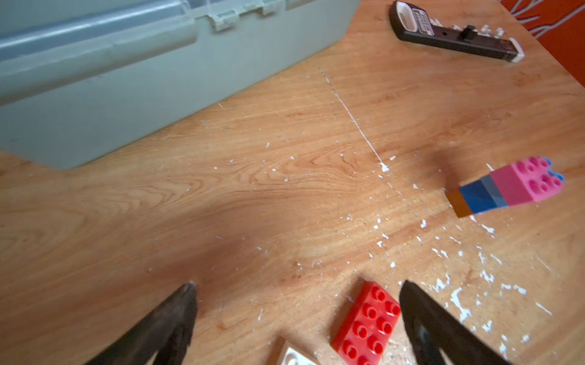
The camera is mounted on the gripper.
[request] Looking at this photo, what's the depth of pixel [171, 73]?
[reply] 7in
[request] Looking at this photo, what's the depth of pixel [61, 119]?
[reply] 6in
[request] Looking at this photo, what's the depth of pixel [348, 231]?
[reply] 9in
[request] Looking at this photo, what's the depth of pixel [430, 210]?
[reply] 10in
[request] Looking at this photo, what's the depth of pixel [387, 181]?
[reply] 10in
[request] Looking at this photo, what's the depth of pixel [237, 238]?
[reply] 8in
